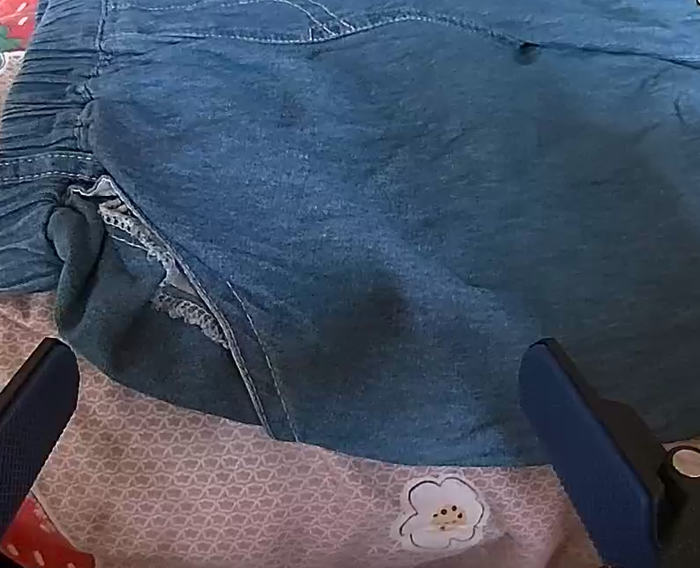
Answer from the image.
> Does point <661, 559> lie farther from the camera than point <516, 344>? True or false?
False
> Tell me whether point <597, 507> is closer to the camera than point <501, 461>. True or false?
True
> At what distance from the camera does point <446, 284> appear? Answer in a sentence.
The depth is 16.2 cm.
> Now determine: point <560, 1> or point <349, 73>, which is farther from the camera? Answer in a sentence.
I'd go with point <560, 1>.
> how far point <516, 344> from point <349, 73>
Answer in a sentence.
They're about 11.7 cm apart.
